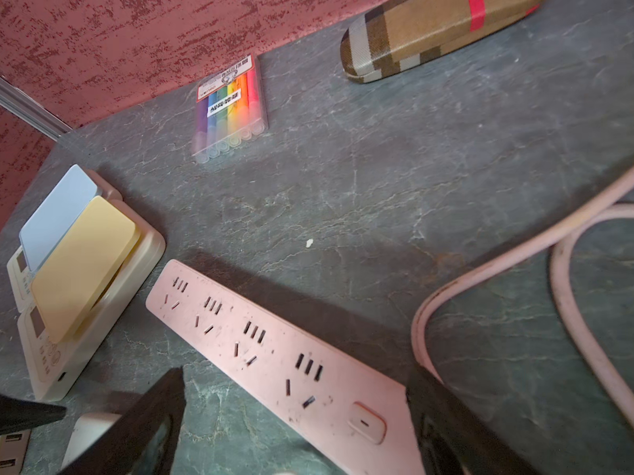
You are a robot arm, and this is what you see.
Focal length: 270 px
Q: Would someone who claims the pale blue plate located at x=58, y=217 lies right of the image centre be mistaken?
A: yes
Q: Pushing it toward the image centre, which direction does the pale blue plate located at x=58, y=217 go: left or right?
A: right
